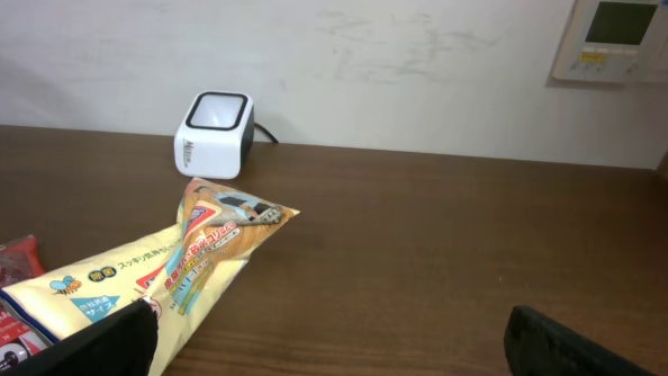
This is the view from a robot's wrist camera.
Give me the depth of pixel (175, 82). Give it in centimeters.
About 58.8 centimeters
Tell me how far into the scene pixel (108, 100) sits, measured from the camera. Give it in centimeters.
About 60.4 centimeters
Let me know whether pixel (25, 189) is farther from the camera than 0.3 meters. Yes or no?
Yes
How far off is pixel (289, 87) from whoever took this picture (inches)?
About 23.2 inches
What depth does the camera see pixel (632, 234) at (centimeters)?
About 45.4 centimeters
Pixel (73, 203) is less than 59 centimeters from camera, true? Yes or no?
Yes
